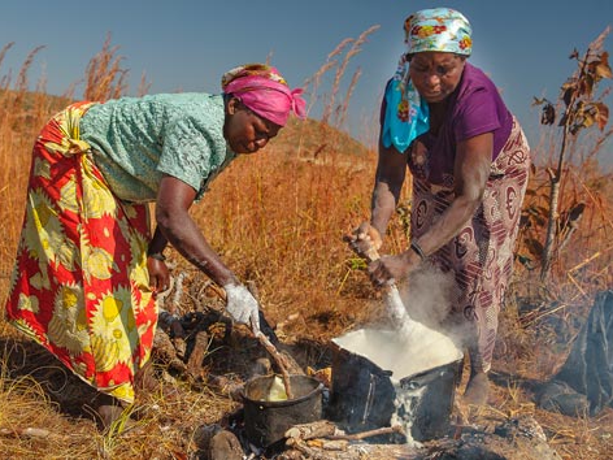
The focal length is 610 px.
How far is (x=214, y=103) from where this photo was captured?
2183mm

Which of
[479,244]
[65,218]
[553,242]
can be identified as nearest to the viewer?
[65,218]

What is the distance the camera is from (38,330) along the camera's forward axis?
8.19ft

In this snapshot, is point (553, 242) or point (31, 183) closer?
point (31, 183)

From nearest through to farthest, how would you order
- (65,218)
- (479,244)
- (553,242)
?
(65,218) → (479,244) → (553,242)

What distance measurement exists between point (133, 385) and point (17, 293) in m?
0.63

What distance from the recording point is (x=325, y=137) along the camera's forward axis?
4765 millimetres

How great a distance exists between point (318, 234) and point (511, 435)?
2.44 metres

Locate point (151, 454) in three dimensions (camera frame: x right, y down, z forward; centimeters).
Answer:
(-62, 89, 240)

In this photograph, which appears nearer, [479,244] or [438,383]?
[438,383]

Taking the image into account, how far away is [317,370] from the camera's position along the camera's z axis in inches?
129

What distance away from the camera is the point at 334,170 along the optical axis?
4634 mm

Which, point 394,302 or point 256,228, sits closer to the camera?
point 394,302

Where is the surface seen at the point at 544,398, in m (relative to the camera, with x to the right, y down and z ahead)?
(1.20, 0.85, 3.13)

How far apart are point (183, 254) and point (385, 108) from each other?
1203 mm

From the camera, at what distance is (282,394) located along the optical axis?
2.68m

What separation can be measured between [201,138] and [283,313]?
6.75 ft

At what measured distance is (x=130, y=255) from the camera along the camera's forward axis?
2458mm

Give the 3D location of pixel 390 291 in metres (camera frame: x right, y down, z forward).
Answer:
(0.34, 0.25, 2.52)

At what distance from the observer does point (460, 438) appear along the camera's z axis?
2.21 metres

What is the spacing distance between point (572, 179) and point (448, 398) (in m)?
2.73

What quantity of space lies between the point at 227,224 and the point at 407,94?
7.23ft

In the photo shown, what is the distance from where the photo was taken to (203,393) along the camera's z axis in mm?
2893
